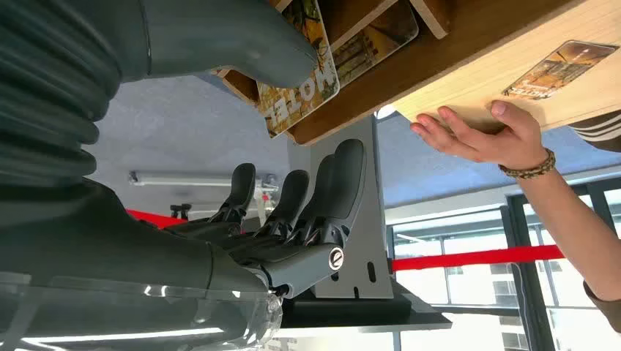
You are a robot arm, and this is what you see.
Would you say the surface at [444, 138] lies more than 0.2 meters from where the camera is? Yes.
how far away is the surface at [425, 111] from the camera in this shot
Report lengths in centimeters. 35.1 centimeters.
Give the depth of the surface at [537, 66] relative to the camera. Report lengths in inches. 10.9 inches.
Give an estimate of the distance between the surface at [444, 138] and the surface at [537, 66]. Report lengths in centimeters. 10.7 centimeters.
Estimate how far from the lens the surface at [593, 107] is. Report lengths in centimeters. 32.2 centimeters.
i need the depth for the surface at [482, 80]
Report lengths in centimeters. 29.9 centimeters.
